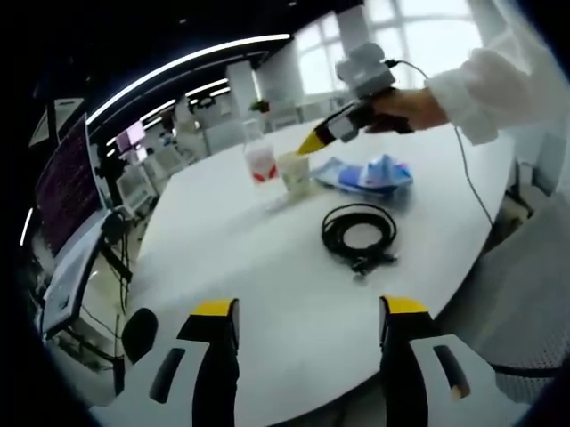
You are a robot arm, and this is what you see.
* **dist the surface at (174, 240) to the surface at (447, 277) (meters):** 0.517
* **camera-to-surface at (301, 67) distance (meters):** 3.337
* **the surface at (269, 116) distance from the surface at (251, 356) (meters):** 3.431
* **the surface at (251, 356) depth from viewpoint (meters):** 0.160
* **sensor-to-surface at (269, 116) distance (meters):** 2.926
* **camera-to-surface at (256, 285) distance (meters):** 0.239
